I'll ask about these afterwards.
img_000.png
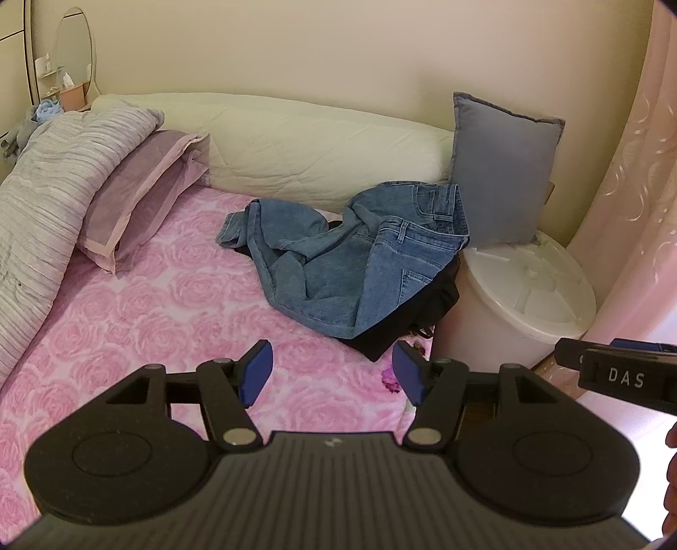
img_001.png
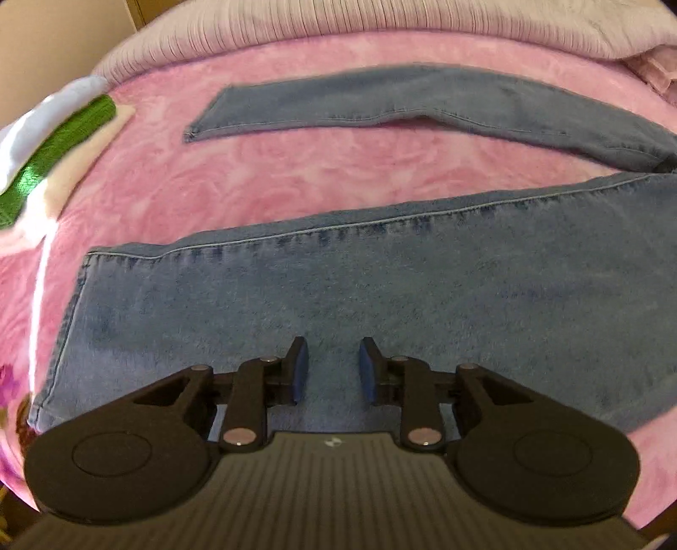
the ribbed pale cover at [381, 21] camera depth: 49.7 cm
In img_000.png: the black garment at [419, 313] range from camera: 68.5 cm
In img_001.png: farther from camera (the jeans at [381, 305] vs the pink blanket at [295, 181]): the pink blanket
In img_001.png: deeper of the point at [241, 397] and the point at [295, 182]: the point at [295, 182]
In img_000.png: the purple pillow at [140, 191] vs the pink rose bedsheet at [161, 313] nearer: the pink rose bedsheet
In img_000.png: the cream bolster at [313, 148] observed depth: 83.9 cm
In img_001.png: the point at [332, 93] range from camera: 35.9 cm
